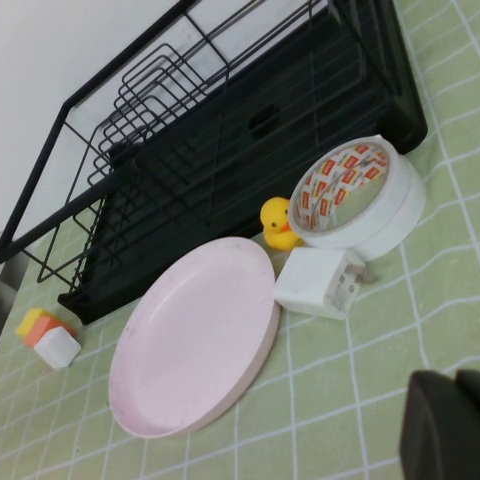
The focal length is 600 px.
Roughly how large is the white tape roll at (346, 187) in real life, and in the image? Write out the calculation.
Physical size ≈ 8.7 cm
Edges: (314, 246), (403, 157)
Size in pixels = √((403 − 314)² + (246 − 157)²) = 126 px
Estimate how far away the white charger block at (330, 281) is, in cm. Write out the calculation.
Physical size ≈ 5.6 cm
Edges: (281, 273), (359, 287)
Size in pixels = √((359 − 281)² + (287 − 273)²) = 79 px
Depth = focal length × physical size ÷ size in pixels = 600 × 5.6 ÷ 79 = 42.5 cm
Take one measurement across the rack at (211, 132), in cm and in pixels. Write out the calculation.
Physical size ≈ 44.1 cm
Edges: (4, 233), (395, 21)
Size in pixels = √((395 − 4)² + (233 − 21)²) = 445 px
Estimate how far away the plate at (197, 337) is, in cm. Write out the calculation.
Physical size ≈ 17.9 cm
Edges: (128, 431), (263, 251)
Size in pixels = √((263 − 128)² + (431 − 251)²) = 225 px
Depth = focal length × physical size ÷ size in pixels = 600 × 17.9 ÷ 225 = 47.7 cm
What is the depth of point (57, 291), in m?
0.758
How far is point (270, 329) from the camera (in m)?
0.437
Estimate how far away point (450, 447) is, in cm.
8.9
